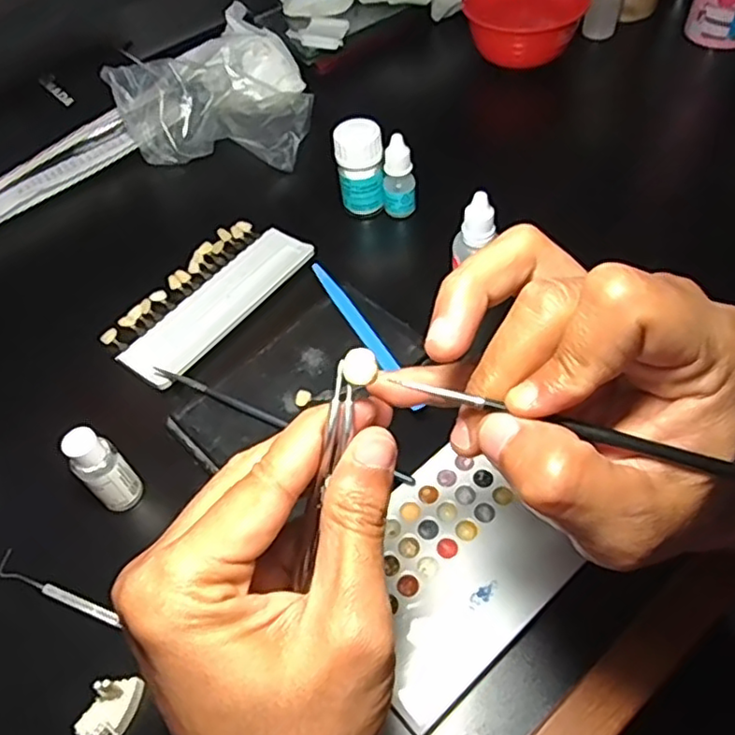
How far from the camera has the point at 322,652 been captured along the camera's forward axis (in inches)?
6.98

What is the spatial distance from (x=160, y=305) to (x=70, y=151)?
19.9 cm

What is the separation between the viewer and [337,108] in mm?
700

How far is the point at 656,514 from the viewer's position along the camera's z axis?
7.09 inches

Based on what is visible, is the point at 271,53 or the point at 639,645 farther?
the point at 271,53

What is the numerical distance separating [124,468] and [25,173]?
0.32 m

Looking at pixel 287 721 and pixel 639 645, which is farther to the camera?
pixel 639 645

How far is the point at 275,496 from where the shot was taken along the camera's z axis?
0.628ft

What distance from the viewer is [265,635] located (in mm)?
183

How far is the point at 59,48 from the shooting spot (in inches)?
23.99

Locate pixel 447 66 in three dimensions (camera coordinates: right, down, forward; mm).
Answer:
(84, -317, 678)

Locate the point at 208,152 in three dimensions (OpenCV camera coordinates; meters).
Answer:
(-0.133, -0.179, 0.536)

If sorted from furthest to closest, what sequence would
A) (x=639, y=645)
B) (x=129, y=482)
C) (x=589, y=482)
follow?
1. (x=129, y=482)
2. (x=639, y=645)
3. (x=589, y=482)

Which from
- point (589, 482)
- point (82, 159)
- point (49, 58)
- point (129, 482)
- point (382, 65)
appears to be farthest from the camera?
point (382, 65)

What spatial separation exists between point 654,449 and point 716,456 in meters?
0.02

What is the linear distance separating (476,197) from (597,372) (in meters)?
0.23

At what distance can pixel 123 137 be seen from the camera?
55.4 centimetres

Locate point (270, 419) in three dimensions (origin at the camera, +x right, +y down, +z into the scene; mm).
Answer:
(-56, 30, 375)

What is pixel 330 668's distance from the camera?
0.580ft

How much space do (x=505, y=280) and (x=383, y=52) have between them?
557 millimetres

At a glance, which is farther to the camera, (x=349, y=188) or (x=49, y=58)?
(x=49, y=58)

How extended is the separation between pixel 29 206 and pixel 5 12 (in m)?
0.20

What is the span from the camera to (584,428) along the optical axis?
0.19m
